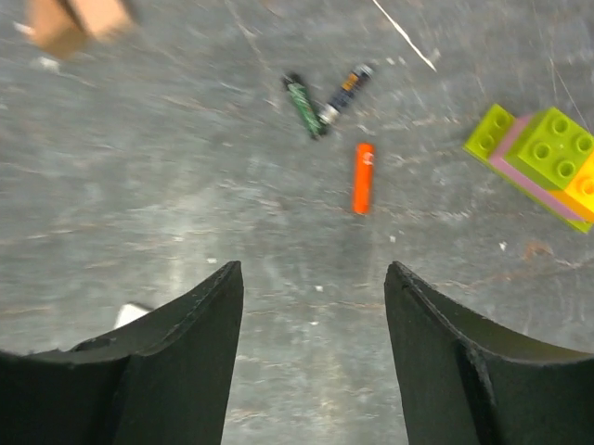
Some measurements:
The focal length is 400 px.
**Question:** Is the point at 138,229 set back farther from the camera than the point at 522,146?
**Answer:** yep

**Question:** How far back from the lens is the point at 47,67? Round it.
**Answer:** approx. 26 cm

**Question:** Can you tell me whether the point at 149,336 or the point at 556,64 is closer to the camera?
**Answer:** the point at 149,336

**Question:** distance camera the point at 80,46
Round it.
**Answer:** approx. 26 cm

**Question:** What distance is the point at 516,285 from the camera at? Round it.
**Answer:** approx. 26 cm

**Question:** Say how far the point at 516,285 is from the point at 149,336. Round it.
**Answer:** approx. 25 cm

